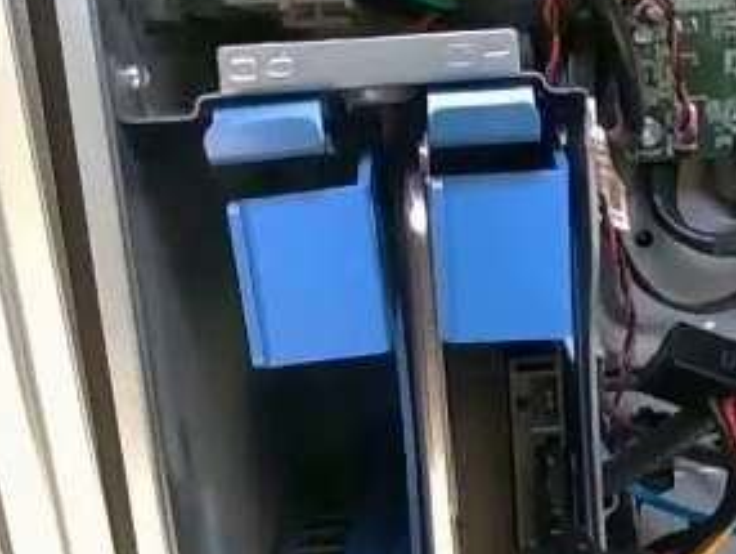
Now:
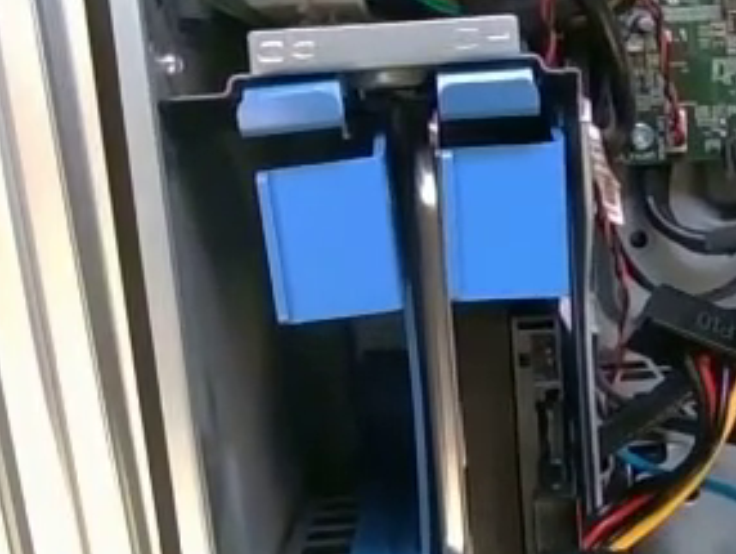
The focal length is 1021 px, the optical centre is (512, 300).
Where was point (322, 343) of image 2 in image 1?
hidden
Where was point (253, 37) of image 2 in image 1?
[223, 52]
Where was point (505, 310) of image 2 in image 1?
[501, 351]
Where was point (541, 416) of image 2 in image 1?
[541, 461]
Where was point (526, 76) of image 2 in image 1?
[526, 97]
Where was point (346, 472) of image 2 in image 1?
[336, 484]
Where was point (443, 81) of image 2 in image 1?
[435, 102]
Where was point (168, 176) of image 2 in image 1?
[128, 200]
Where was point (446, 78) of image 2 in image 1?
[438, 99]
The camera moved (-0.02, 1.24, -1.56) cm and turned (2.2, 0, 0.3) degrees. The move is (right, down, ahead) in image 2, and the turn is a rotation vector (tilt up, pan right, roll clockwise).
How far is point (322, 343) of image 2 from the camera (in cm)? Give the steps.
Match in image 1: hidden, so can't triangulate
Estimated depth ≈ 32.3 cm
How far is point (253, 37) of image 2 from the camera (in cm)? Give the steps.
Match in image 1: (223, 52)
Lens distortion: small
With the camera's turn undone = (223, 52) rotated by (-2.2, 0, -0.3) degrees = (224, 95)
Shift in y = 95 − 37 = 58 px
Pixels from centre = 95 − 300 = -205 px
Depth = (focal length × move down − pixels from centre × move ahead) / shift = (1021 × 1.24 − (-205) × (-1.56)) / 58 = (1266.04 − 319.8) / 58 = 946.24 / 58 = 16.3 cm
